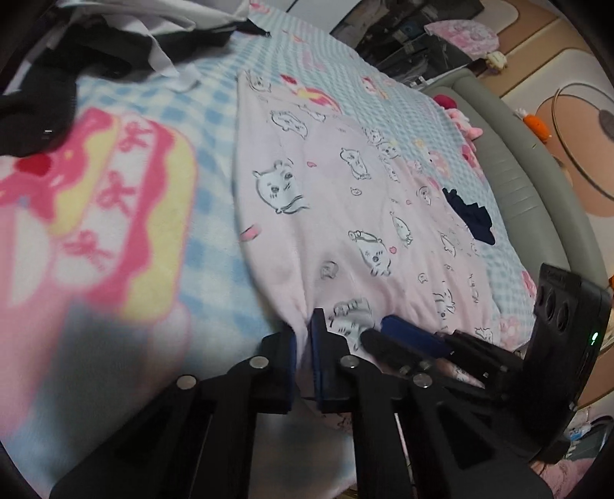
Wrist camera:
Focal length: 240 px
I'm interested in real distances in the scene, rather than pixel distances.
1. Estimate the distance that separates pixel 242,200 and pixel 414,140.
~67.4 centimetres
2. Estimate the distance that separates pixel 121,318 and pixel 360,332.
~13.2 centimetres
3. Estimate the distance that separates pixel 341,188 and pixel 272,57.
~33.3 centimetres
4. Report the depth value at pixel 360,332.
~14.3 centimetres
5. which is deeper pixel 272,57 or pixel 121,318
Pixel 272,57
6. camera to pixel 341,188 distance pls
~19.3 centimetres
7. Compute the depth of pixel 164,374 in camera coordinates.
~7.3 centimetres
